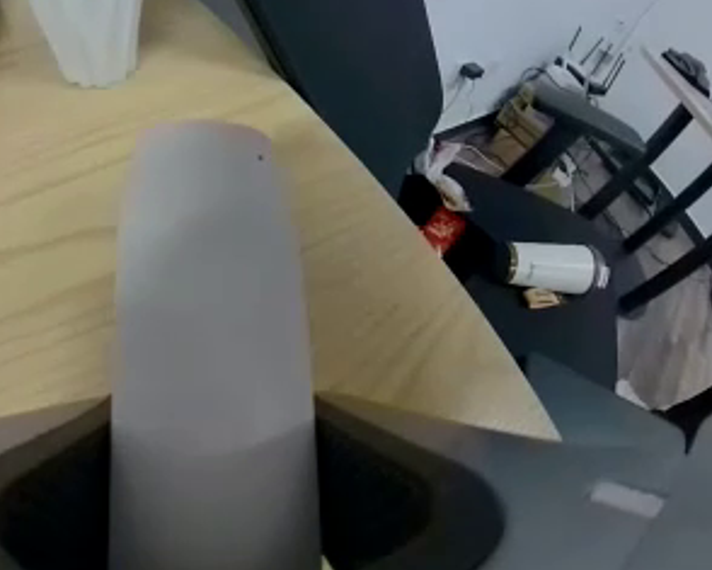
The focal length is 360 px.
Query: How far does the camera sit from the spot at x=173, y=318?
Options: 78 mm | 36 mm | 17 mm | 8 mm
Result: 78 mm
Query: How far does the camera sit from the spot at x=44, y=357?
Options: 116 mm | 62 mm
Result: 116 mm
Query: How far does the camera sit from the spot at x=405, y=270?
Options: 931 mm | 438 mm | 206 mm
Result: 206 mm
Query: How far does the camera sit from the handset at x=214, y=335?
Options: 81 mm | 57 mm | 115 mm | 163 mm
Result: 81 mm
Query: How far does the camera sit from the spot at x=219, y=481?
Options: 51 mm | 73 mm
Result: 73 mm
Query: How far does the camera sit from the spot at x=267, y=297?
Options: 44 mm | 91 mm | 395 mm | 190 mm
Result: 91 mm
